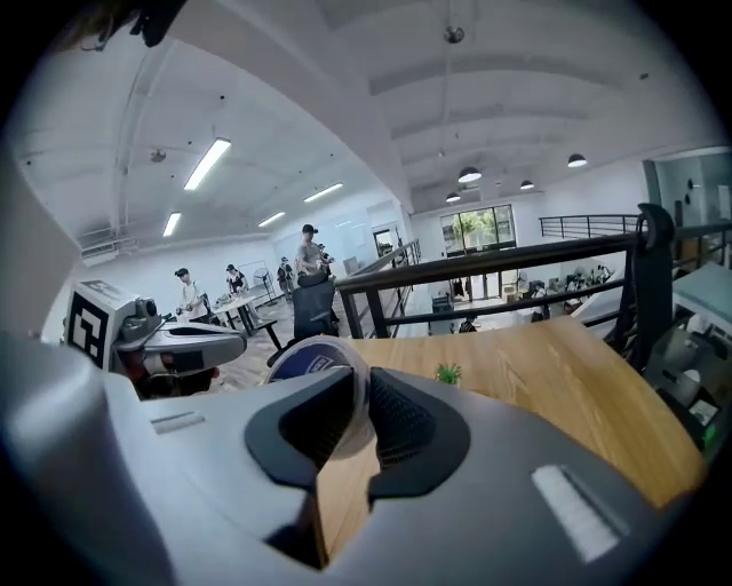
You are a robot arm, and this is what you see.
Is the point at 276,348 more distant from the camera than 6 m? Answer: No
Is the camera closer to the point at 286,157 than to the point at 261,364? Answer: No
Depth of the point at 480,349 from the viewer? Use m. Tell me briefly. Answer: Depth: 0.48 m.
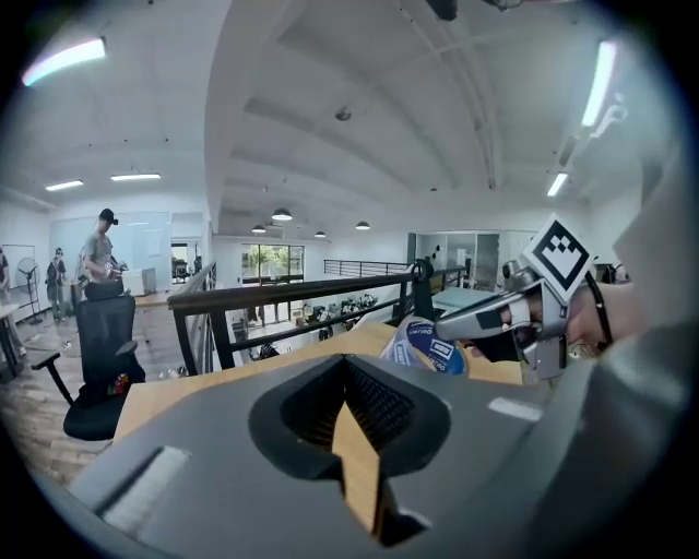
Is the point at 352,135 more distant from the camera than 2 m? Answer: Yes
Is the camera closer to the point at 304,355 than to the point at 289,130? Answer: Yes
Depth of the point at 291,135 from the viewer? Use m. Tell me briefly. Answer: Depth: 2.82 m.
